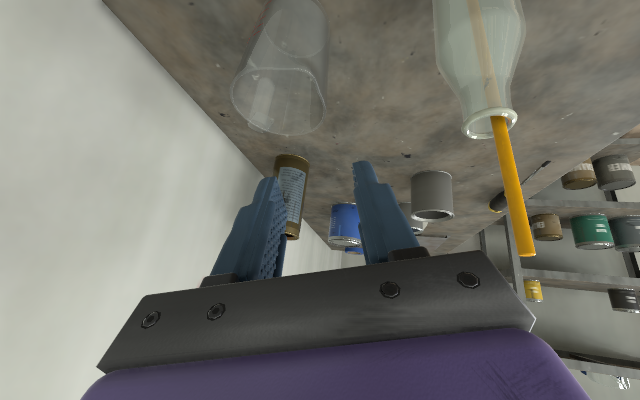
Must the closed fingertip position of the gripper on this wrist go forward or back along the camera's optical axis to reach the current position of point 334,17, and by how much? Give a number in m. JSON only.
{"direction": "forward", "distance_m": 0.107}

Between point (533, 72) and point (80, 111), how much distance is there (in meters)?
0.502

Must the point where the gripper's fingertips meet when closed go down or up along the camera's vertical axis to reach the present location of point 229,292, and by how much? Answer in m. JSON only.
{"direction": "down", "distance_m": 0.031}

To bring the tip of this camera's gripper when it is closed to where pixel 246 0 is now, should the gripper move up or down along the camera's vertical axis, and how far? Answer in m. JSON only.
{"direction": "up", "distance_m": 0.196}

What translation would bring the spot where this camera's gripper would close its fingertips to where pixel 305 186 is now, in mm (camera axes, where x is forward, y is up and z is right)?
(386, 22, -30)

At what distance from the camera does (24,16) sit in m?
0.218

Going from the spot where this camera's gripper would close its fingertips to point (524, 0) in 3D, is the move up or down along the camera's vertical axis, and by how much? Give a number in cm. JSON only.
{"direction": "up", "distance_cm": 17.4}

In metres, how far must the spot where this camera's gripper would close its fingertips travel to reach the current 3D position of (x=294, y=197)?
0.356

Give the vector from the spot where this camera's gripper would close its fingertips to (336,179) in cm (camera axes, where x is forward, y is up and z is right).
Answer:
(47.3, 4.5, 4.2)

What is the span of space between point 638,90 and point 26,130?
647 mm

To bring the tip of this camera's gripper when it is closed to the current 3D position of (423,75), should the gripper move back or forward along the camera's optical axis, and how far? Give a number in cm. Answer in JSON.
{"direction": "forward", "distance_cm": 16.1}

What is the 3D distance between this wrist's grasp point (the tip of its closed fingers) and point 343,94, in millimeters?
254

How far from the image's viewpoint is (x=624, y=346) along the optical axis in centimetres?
154.1

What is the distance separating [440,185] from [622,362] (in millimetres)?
2123

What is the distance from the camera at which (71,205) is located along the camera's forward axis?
0.840ft

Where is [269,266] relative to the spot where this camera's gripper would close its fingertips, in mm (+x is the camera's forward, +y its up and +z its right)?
(-45, -35, -21)

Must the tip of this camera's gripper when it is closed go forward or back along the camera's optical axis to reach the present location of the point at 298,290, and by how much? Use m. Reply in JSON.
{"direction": "back", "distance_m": 0.090}

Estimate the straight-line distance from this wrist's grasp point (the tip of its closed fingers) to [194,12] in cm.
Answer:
26.8

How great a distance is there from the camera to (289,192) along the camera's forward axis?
0.504 metres

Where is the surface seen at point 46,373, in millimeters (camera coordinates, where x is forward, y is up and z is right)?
(241, -167, -263)
